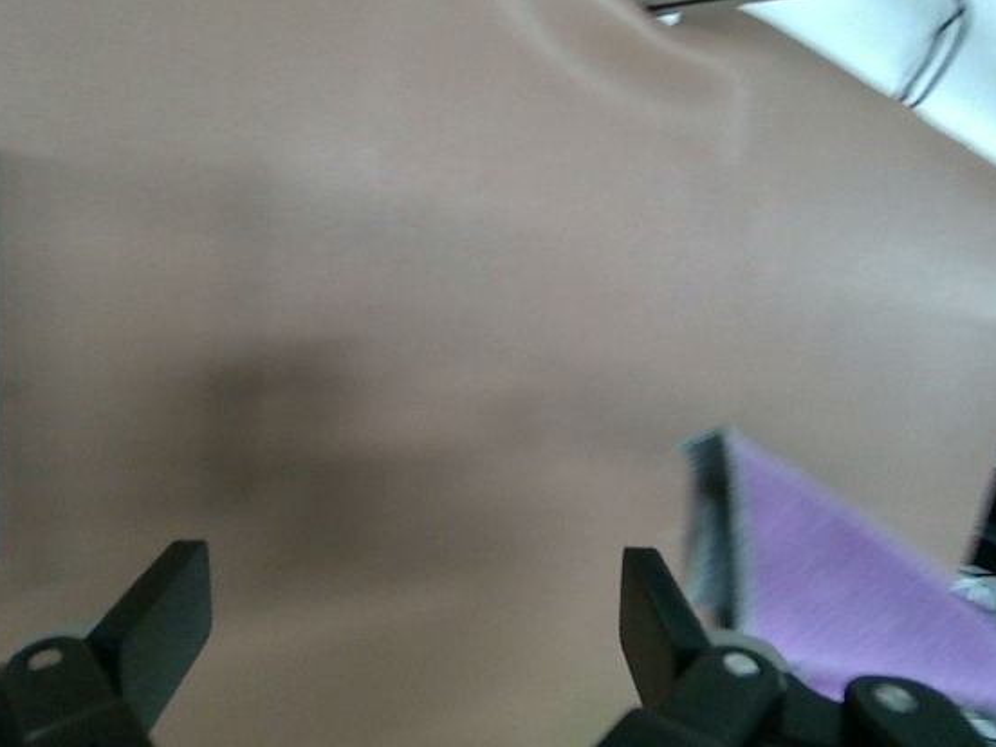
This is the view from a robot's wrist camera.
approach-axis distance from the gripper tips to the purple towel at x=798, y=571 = 7.7cm
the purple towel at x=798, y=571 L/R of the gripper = right
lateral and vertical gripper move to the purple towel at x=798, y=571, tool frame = right by 12.9cm and down by 3.2cm
